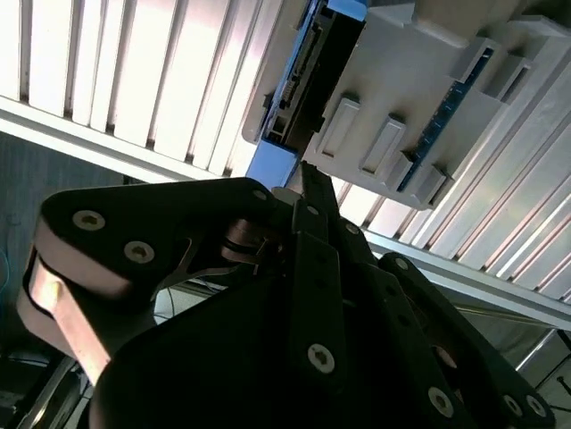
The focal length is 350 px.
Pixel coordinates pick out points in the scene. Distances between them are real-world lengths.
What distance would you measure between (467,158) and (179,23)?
29.1 cm

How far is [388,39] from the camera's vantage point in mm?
286

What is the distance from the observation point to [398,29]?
28.2 centimetres

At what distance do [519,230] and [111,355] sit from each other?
433mm

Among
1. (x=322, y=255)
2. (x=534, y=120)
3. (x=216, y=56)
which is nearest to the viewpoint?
(x=322, y=255)

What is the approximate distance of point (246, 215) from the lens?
0.10m

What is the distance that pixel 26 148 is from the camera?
1235 millimetres

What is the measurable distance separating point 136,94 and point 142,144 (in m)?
0.05

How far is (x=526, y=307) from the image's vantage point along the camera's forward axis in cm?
43.8

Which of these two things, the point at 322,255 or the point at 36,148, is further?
the point at 36,148

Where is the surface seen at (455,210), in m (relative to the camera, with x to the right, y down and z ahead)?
(0.182, -0.002, 0.374)

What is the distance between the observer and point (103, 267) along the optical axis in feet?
0.22

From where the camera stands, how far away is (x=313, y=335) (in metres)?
0.07

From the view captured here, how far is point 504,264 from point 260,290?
1.375ft

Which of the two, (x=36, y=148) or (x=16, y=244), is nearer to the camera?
(x=36, y=148)

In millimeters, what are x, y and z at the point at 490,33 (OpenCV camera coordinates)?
(166, -144, 282)

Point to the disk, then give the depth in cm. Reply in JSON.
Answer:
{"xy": [307, 71], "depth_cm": 16.5}

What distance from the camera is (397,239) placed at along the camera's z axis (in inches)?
15.59
